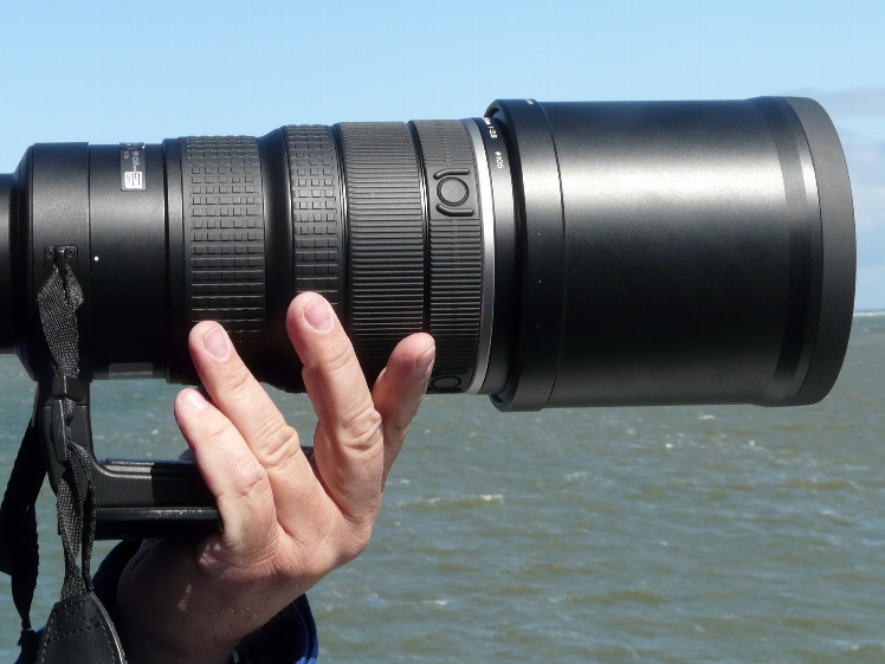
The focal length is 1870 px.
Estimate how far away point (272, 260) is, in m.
0.858
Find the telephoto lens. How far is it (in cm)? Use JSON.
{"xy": [445, 246], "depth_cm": 86.0}
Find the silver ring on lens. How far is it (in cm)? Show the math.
Position in the image: (485, 255)
Edge pixels: (476, 122), (478, 392)
Span in the image = √((478 − 476)² + (392 − 122)²) = 270 px
Real span ≈ 12.5 cm
Depth = focal length × real span ÷ span in the image = 1870 × 12.5 ÷ 270 = 86.6 cm
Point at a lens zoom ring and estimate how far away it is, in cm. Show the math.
Position in the image: (452, 251)
Edge pixels: (447, 121), (459, 388)
Span in the image = √((459 − 447)² + (388 − 121)²) = 267 px
Real span ≈ 12.4 cm
Depth = focal length × real span ÷ span in the image = 1870 × 12.4 ÷ 267 = 86.8 cm
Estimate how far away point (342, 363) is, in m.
0.831
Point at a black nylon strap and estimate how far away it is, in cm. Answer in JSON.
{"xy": [20, 535], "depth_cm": 84.1}
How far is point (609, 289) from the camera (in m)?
0.847
